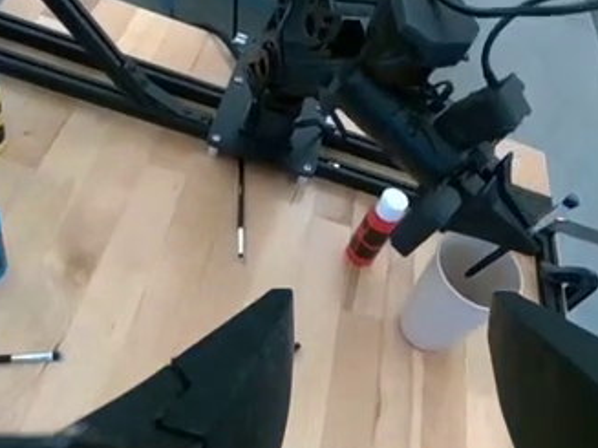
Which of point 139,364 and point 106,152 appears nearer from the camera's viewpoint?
point 139,364

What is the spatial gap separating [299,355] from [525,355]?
0.492 meters

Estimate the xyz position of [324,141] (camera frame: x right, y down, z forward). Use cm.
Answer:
(3.3, -10.2, 73.2)

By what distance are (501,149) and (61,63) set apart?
582mm

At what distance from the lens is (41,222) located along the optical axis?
22.63 inches

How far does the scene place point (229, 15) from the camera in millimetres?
2098

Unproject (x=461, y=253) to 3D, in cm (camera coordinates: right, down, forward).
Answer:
(15.6, 2.8, 55.8)

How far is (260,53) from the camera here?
624 mm

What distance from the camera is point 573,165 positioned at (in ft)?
7.524

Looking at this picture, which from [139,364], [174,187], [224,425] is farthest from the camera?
[174,187]

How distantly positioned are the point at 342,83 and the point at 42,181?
0.325 metres

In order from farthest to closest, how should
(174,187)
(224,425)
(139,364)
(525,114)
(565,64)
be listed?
1. (565,64)
2. (174,187)
3. (139,364)
4. (525,114)
5. (224,425)

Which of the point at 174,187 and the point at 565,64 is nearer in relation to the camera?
the point at 174,187

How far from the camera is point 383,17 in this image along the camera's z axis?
16.06 inches

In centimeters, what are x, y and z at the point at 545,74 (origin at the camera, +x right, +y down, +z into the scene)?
(114.1, -69.3, 265.1)

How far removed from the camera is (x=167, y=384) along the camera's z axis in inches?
2.78

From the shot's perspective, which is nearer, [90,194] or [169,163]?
[90,194]

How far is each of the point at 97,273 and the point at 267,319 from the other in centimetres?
50.3

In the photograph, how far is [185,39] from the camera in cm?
78.3

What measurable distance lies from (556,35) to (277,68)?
2.769 meters

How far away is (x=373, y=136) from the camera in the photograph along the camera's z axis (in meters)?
0.472

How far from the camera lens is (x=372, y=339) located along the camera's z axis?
598mm

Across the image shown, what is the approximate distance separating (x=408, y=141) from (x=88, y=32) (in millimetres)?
357
